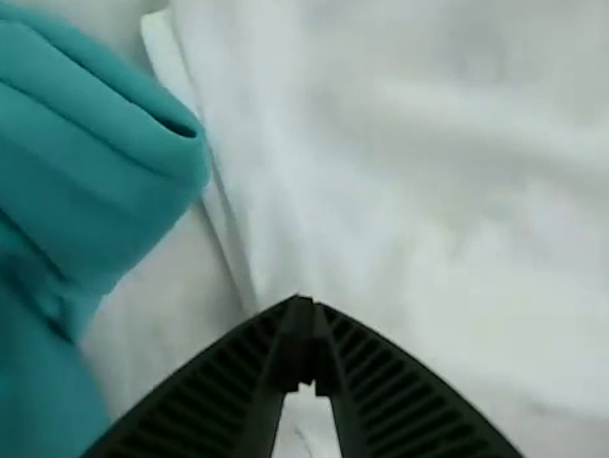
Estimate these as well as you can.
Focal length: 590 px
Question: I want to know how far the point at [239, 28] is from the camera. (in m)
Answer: 0.151

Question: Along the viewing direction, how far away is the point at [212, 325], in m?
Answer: 0.182

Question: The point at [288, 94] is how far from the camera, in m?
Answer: 0.156

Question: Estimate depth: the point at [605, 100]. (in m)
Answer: 0.152

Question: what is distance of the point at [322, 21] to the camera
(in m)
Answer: 0.149

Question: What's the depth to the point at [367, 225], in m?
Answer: 0.166

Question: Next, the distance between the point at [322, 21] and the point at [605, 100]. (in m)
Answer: 0.076

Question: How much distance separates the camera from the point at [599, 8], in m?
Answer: 0.145

